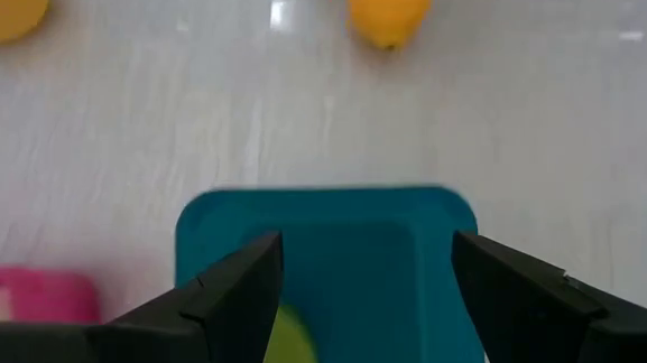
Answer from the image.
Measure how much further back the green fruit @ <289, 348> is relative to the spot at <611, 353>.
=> Roughly 11.3cm.
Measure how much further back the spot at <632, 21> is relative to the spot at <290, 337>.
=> Roughly 7.4cm.
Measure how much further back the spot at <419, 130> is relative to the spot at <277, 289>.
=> Roughly 13.0cm.
